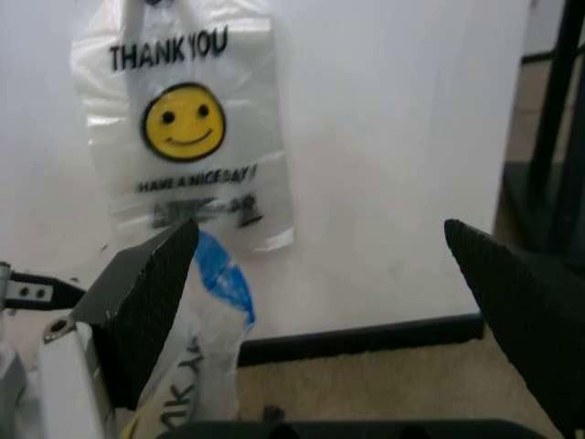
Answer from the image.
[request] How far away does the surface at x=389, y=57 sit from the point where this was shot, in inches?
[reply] about 17.2 in
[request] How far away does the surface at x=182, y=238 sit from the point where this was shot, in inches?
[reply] about 4.2 in
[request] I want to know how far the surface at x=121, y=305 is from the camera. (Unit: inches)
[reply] about 2.8 in
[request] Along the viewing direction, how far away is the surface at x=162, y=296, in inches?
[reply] about 3.6 in
